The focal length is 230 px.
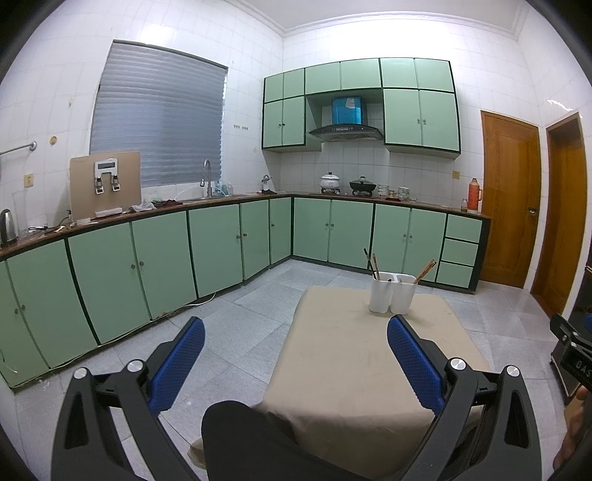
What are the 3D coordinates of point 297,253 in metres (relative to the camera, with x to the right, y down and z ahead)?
(0.018, 0.022, 2.723)

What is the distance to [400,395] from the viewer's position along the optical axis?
0.38 metres

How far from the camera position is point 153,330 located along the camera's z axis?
49.46 inches

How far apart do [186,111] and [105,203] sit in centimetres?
124.6

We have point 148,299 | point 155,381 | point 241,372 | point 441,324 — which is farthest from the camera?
point 148,299

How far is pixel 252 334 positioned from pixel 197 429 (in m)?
0.74

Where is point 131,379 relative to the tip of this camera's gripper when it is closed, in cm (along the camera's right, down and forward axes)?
(-6.3, 1.4, -7.1)

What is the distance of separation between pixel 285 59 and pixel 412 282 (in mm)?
3631

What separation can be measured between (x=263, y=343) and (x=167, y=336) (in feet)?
2.09

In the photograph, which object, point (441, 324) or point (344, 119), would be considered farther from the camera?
point (344, 119)

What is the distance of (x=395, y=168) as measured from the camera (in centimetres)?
235.3

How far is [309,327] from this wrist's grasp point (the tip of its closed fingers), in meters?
0.55

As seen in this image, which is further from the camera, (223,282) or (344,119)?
(344,119)

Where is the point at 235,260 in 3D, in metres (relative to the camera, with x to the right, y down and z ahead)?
(-0.516, 0.073, 1.912)

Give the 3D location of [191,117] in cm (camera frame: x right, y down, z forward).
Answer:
(-103.0, -133.0, 178.3)

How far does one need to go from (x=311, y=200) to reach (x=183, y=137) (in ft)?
4.94

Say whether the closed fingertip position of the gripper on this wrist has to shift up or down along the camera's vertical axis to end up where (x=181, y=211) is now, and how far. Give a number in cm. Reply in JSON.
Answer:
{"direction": "up", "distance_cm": 31.3}

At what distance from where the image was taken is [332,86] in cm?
202.4

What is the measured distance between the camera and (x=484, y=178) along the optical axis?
5.869ft

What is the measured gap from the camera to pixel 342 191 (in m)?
2.76

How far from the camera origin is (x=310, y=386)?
0.43 metres

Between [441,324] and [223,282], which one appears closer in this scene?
[441,324]

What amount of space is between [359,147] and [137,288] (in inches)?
106.15

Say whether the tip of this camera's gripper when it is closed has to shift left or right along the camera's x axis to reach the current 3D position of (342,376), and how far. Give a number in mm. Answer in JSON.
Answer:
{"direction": "right", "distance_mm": 107}

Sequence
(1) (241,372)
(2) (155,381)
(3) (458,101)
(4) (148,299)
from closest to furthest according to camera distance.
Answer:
(2) (155,381) < (1) (241,372) < (4) (148,299) < (3) (458,101)

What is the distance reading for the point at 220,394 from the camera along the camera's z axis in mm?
877

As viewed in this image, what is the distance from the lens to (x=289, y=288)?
202.4cm
